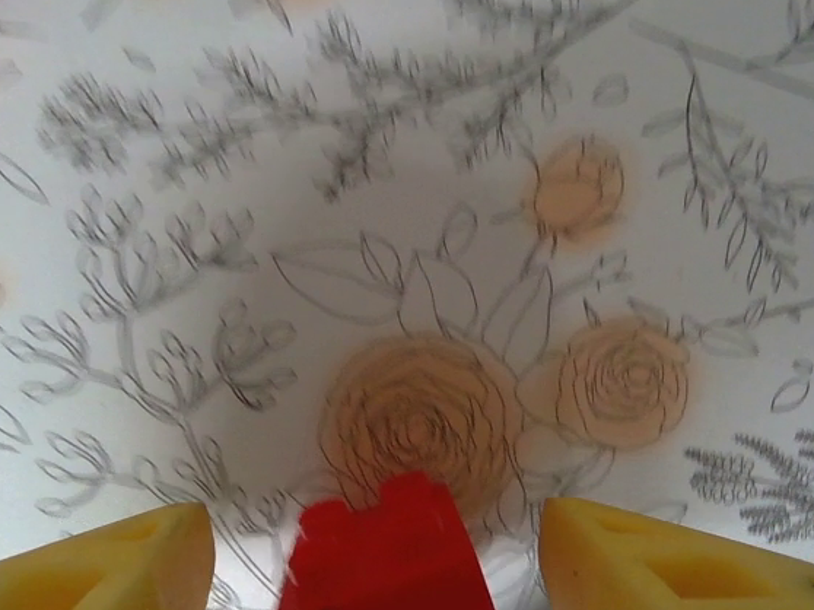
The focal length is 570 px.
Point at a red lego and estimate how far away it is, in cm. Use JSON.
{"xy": [384, 584], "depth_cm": 8.5}
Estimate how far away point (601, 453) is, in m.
0.11
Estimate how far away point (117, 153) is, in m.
0.11
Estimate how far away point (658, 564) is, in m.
0.07
